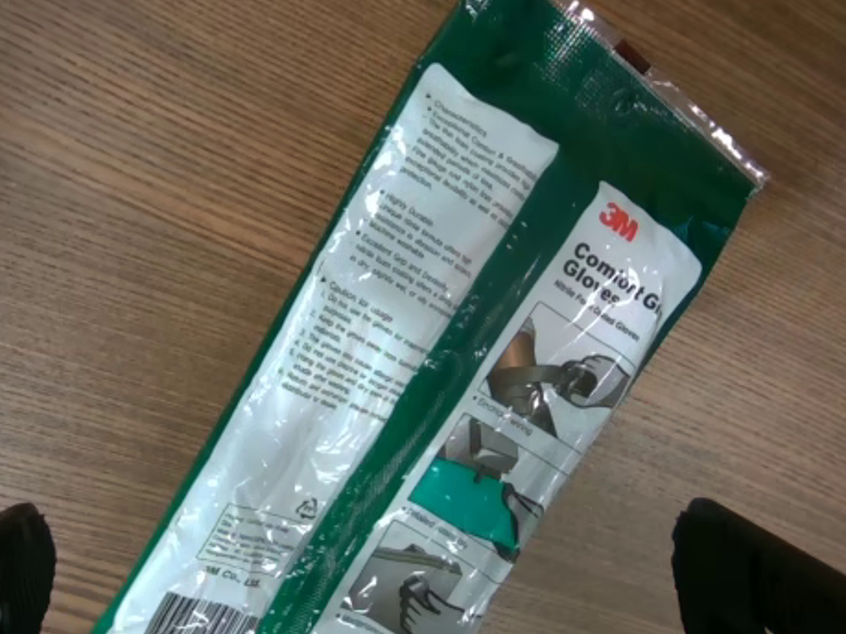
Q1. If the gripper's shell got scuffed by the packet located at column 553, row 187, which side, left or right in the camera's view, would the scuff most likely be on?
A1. right

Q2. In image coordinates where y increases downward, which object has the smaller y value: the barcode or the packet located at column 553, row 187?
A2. the packet

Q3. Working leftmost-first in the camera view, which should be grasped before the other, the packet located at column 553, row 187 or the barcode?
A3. the barcode

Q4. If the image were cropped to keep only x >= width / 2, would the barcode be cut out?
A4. yes

